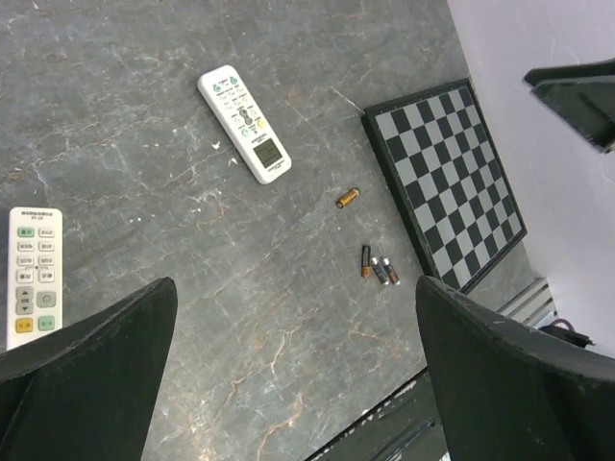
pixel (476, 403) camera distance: 9.7cm
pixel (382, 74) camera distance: 64.8cm
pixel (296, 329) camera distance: 46.4cm
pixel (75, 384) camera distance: 8.0cm
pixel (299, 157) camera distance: 51.2cm
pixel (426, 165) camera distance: 63.7cm
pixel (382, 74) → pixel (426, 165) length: 15.8cm
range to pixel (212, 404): 39.2cm
